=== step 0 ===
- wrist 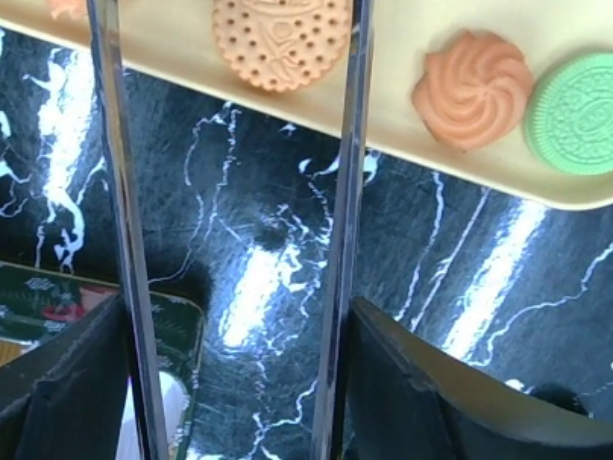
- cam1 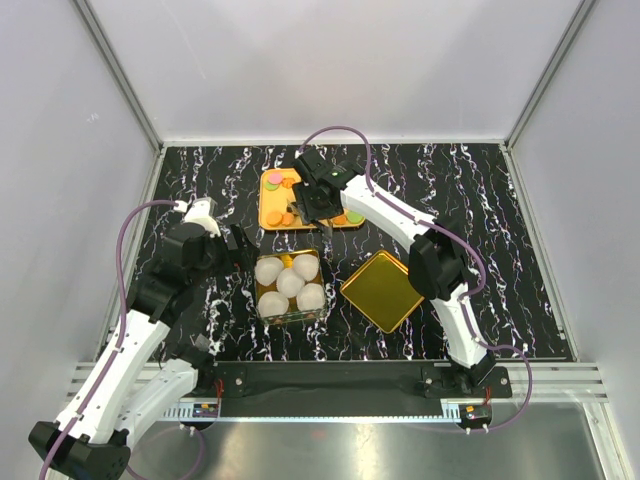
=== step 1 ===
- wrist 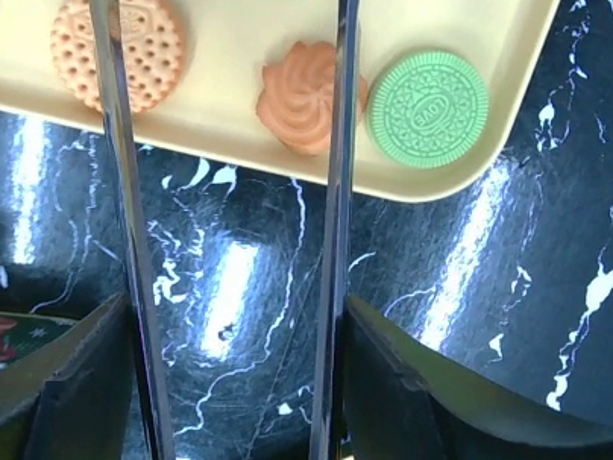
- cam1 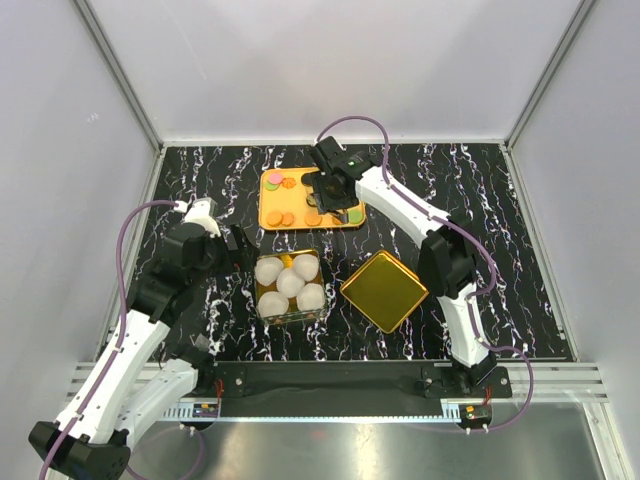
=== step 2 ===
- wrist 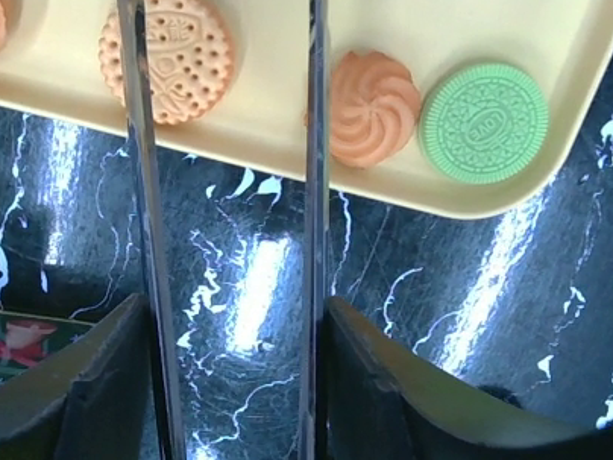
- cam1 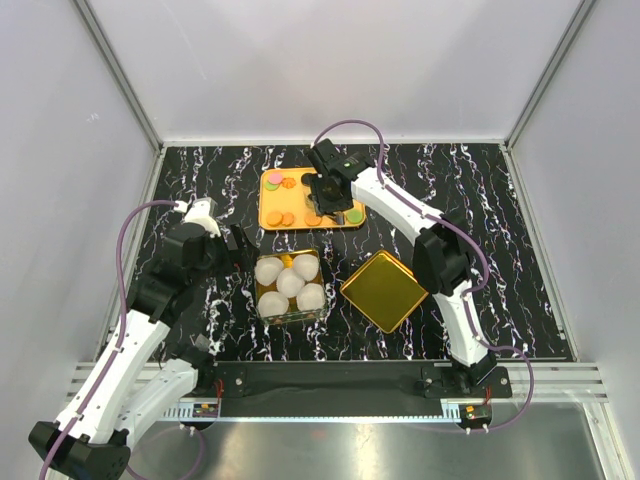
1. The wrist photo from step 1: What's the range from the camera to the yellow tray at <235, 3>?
21.7 centimetres
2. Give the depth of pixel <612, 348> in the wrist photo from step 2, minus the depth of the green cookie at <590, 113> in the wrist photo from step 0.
4.8 centimetres
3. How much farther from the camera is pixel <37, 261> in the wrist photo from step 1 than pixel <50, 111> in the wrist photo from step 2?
3.6 centimetres
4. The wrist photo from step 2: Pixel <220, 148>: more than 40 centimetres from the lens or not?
no
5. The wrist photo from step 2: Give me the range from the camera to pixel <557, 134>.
22.6 centimetres
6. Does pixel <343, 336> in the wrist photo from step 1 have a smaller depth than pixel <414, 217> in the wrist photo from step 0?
yes
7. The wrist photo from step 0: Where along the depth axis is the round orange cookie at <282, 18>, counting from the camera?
20.6 centimetres
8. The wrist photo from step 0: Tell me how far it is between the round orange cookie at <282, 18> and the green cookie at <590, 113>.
11.6 centimetres
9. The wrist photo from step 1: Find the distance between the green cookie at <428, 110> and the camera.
23.0 centimetres
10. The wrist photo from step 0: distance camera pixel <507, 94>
21.6 centimetres
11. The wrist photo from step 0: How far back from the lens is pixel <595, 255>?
25.7 centimetres
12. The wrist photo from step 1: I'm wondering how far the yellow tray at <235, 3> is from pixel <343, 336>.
13.8 centimetres
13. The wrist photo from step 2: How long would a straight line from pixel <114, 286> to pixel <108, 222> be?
3.0 centimetres
